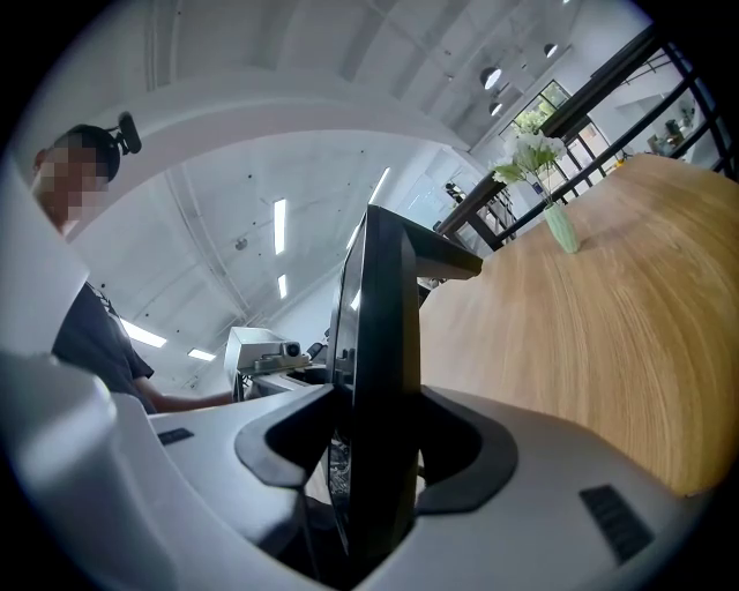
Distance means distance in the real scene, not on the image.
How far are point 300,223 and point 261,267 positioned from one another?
1520mm

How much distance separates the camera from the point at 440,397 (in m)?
0.072

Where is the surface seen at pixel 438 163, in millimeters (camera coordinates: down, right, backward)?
(-3822, 1868, -3995)

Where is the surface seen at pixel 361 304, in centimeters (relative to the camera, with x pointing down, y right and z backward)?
(0.2, -0.5, -8.3)

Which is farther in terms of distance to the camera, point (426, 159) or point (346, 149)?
point (426, 159)

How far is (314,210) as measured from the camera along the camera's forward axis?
4.076 m

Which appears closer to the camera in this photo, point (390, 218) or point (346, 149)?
point (390, 218)

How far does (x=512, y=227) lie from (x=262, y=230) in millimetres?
4136

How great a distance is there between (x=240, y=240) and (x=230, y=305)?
2.560 meters

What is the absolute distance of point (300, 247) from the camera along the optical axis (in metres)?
4.793

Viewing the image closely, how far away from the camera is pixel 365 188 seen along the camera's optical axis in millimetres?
4794

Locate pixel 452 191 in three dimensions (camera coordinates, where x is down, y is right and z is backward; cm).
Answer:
(-295.3, 219.0, -406.2)

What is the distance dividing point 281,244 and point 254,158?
1510 mm

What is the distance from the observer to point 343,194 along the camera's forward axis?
441.1 cm

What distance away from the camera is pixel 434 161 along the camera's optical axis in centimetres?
399.9

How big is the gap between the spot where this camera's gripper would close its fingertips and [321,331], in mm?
5357

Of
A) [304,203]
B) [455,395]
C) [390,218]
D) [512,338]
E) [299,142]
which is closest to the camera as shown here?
[455,395]

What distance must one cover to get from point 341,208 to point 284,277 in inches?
103.82

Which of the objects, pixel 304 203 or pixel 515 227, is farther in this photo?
pixel 304 203

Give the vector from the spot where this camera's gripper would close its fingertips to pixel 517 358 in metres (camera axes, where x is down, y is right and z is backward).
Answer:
(0.059, 0.282, -0.156)

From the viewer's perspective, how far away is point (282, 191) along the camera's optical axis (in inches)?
114.61

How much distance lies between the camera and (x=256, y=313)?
182.83 inches

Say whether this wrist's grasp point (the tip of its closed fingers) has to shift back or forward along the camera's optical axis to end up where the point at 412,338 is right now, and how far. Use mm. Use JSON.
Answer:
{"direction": "back", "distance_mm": 22}

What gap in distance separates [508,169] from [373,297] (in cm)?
46.7

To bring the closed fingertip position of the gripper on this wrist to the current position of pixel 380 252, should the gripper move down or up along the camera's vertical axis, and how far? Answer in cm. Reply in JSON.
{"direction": "up", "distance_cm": 7.8}

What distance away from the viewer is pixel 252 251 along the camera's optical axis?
3.432 metres

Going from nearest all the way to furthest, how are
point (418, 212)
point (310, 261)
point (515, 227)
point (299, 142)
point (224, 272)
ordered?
1. point (515, 227)
2. point (299, 142)
3. point (224, 272)
4. point (418, 212)
5. point (310, 261)
